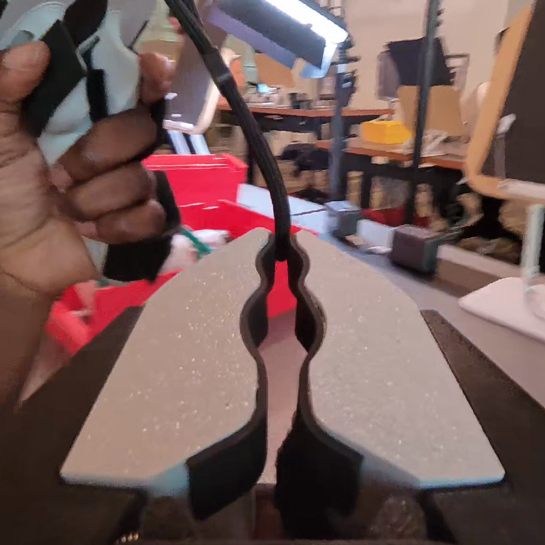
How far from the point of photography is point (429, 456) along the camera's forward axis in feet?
0.221

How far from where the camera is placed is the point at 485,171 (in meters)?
0.600

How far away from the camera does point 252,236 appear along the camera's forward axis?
120 mm

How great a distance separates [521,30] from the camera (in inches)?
22.40

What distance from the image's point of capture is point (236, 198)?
0.996m

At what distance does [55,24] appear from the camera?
165 mm

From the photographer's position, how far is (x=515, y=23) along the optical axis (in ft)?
1.896

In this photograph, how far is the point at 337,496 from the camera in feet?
0.242

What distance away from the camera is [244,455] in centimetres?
7.1
